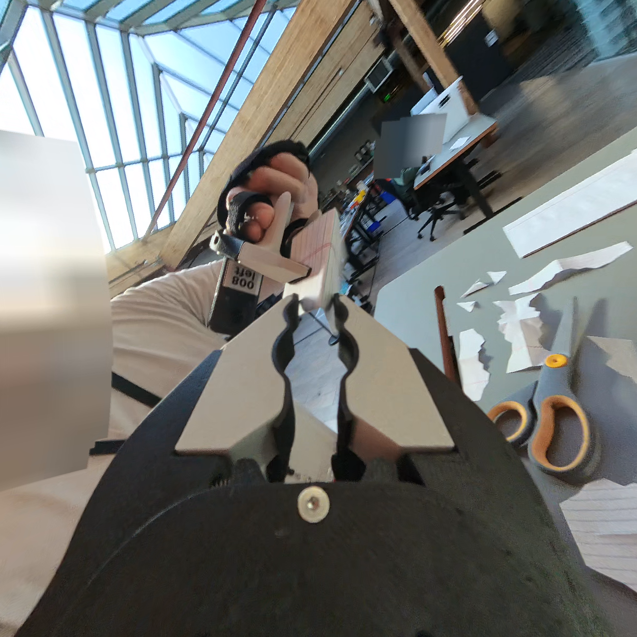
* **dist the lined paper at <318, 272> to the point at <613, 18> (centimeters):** 568.1
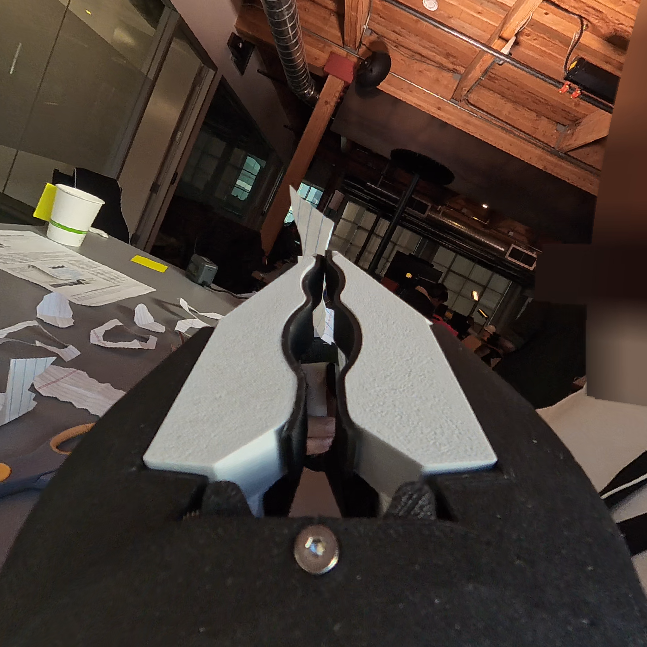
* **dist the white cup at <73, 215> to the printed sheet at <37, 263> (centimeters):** 17.6
